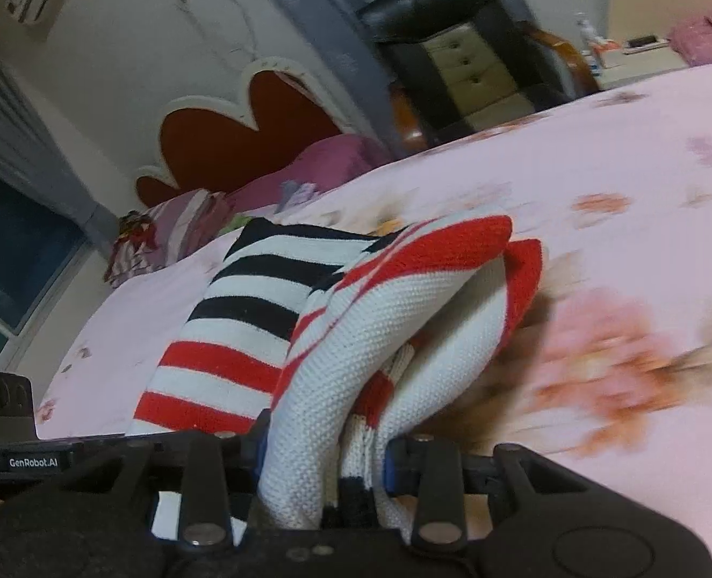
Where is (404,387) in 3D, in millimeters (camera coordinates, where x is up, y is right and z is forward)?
(-30, 15, 119)

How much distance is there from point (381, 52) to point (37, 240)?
1.947 m

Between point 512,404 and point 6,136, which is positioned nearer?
point 512,404

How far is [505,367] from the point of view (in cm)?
19.6

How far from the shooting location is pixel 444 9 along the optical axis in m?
0.966

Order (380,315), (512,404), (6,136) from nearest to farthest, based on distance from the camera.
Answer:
(380,315) → (512,404) → (6,136)

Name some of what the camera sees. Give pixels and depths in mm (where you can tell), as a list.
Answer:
- bedsheet [629,186]: 220 mm
- sweater [335,337]
- black leather chair [446,30]: 1003 mm

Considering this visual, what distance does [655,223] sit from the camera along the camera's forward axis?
0.627 ft

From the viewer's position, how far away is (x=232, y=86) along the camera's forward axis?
1.536 meters

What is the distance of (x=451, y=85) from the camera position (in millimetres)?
1081

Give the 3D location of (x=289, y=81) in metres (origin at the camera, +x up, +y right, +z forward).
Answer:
(0.839, -0.250, 1.451)

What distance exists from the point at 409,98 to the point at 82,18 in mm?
1676

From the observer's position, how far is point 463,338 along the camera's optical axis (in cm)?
12.9

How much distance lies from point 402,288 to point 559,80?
48.52 inches

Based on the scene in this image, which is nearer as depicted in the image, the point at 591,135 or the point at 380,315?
the point at 380,315

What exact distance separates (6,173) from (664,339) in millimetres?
2463

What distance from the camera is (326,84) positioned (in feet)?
4.747

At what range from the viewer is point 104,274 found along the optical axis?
1.934 m
